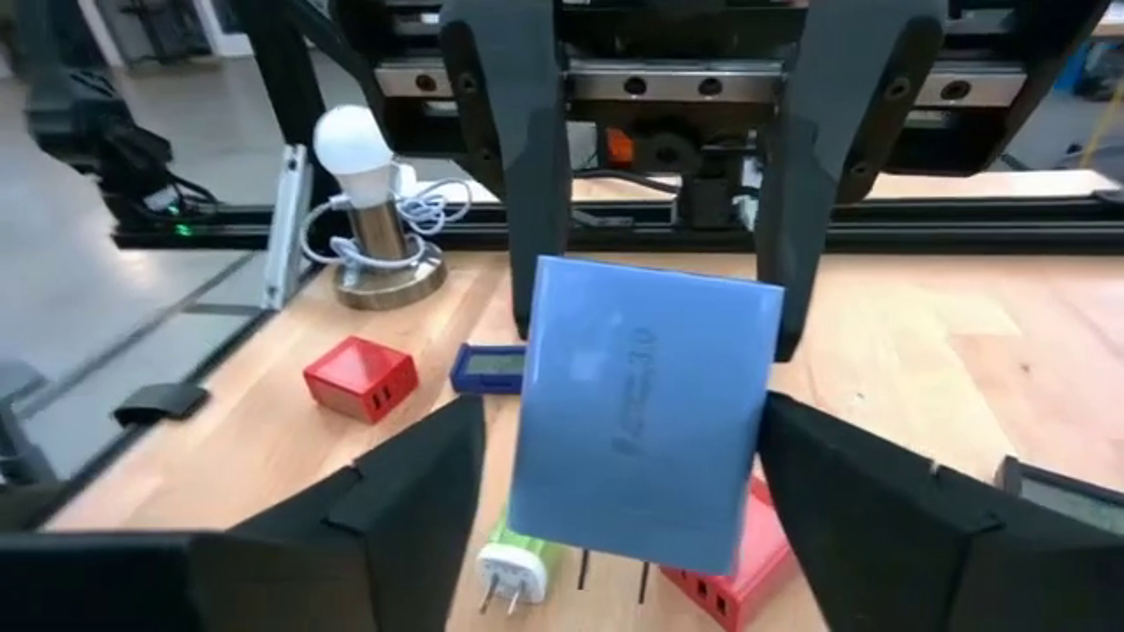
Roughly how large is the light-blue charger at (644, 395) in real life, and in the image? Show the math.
Real size ≈ 5.1 cm
Endpoints: (623, 555), (661, 271)
Size in the image = √((661 - 623)² + (555 - 271)²) = 287 px
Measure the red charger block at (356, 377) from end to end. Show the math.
Real size ≈ 6.3 cm
Endpoints: (314, 363), (407, 394)
Size in the image = √((407 - 314)² + (394 - 363)²) = 98 px
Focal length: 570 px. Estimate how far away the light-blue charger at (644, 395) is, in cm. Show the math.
Distance from the camera = focal length × real size / size in the image = 570 × 5.1 / 287 = 10.1 cm
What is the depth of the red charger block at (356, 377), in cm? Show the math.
Distance from the camera = focal length × real size / size in the image = 570 × 6.3 / 98 = 36.6 cm
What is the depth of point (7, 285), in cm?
246.7
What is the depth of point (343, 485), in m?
0.069
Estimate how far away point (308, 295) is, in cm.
49.9
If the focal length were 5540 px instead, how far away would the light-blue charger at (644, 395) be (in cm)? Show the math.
Distance from the camera = focal length × real size / size in the image = 5540 × 5.1 / 287 = 98.4 cm
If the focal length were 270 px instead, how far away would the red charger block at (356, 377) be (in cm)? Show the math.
Distance from the camera = focal length × real size / size in the image = 270 × 6.3 / 98 = 17.4 cm
